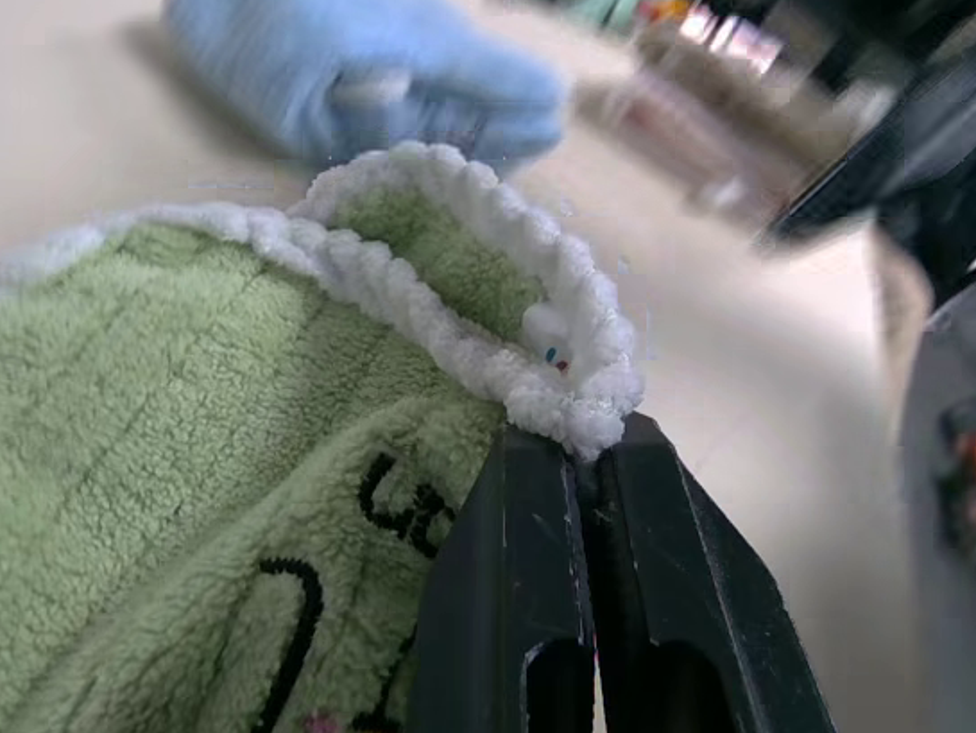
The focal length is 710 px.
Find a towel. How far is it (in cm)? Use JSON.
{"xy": [342, 60], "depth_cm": 26.0}
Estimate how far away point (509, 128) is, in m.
0.327
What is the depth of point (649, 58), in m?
0.456
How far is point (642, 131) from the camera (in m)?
0.448
